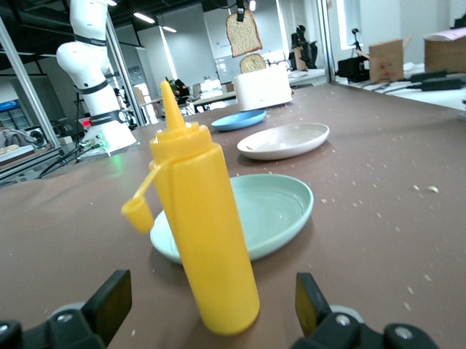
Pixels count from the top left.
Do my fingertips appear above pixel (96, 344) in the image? Yes.
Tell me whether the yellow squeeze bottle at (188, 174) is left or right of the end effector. For the yellow squeeze bottle at (188, 174), it's left.
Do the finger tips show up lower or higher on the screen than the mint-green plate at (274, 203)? In the image, the finger tips appear lower than the mint-green plate at (274, 203).
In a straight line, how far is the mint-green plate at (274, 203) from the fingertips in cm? About 22 centimetres.
